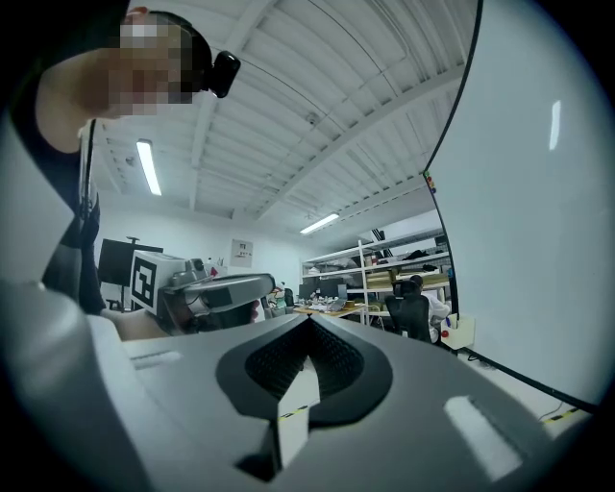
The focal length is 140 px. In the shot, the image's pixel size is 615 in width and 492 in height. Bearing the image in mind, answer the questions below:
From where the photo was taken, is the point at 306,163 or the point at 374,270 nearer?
the point at 306,163

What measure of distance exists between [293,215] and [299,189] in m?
0.929

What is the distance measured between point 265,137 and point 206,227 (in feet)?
7.139

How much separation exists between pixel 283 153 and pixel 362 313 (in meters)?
2.819

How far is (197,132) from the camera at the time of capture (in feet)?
3.526

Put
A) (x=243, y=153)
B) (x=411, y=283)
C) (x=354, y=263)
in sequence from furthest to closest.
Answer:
(x=354, y=263)
(x=243, y=153)
(x=411, y=283)

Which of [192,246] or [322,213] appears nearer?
[192,246]

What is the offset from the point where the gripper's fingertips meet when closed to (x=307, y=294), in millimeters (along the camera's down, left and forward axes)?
(1118, 42, 3079)

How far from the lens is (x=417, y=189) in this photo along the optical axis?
2.448 meters

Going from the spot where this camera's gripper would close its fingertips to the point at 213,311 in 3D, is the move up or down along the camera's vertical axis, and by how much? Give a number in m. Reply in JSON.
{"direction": "down", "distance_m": 0.020}

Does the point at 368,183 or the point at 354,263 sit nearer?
the point at 368,183

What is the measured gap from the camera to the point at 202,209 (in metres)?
2.640

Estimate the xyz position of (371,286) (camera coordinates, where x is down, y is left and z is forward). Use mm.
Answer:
(777, -1090, 2401)

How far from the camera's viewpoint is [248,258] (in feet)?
9.487

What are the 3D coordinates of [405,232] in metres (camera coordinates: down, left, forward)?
(-0.370, -3.164, 4.259)

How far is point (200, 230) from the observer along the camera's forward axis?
99.27 inches

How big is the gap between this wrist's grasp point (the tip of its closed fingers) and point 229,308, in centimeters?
8.5

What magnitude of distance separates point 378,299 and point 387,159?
2460mm

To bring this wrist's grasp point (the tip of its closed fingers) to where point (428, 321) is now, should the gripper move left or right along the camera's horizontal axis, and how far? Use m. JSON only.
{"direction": "right", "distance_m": 1.056}

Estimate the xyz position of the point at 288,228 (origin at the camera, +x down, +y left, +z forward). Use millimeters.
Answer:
(-408, 578, 3867)

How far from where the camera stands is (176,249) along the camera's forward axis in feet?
7.062

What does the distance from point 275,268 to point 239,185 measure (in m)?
1.915

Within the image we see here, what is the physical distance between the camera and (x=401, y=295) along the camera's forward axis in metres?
1.196

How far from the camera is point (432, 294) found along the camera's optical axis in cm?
155.6

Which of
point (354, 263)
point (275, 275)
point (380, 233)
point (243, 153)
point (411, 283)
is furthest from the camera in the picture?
point (380, 233)

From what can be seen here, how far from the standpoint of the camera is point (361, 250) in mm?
2610

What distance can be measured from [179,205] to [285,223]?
8.264ft
